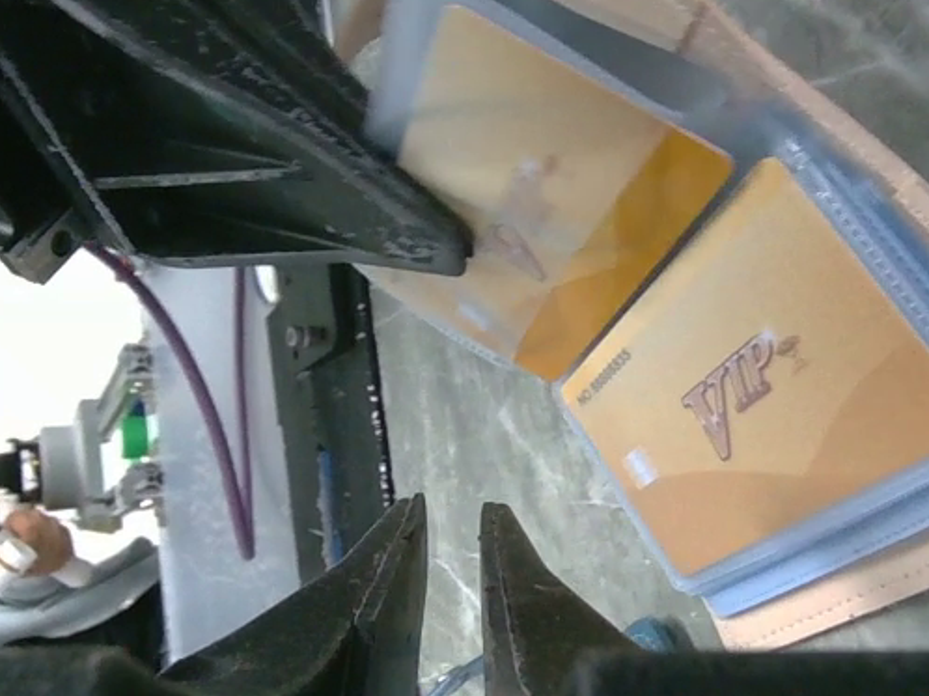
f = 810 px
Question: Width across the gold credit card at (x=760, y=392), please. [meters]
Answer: 0.054

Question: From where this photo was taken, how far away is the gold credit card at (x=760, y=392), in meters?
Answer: 0.152

